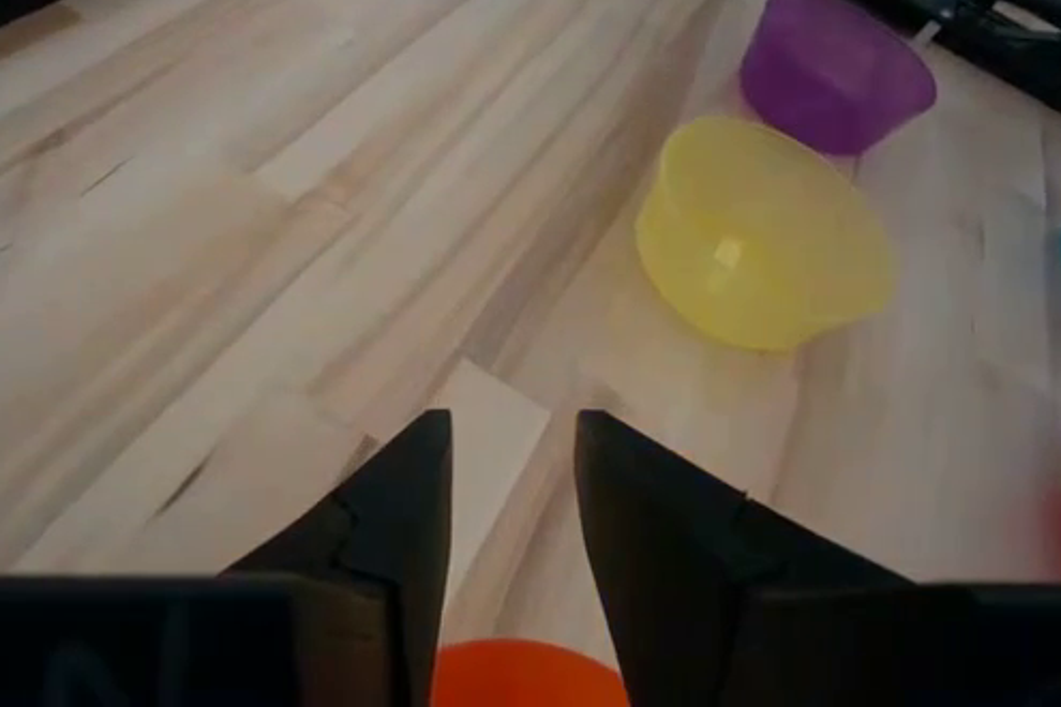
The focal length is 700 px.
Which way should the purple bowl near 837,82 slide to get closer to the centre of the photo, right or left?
Left
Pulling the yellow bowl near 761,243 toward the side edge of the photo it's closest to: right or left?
Right
